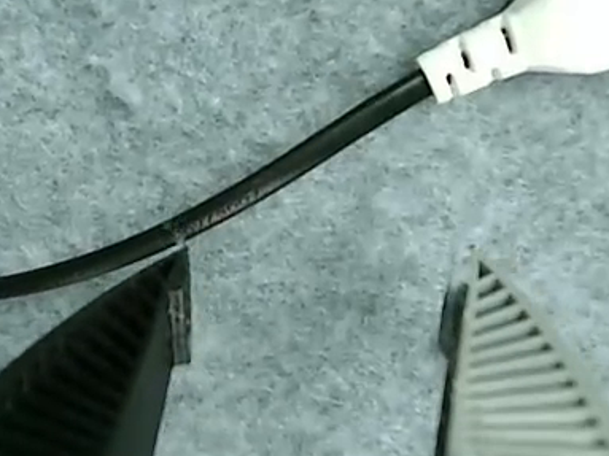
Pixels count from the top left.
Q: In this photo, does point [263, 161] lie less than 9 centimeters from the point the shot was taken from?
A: no
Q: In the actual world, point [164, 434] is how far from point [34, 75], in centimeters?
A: 9.2 centimeters
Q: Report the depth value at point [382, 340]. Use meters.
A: 0.164 meters
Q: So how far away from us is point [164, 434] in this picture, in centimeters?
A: 17.4 centimeters
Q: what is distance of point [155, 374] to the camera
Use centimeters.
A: 11.0 centimeters
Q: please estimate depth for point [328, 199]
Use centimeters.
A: 14.4 centimeters
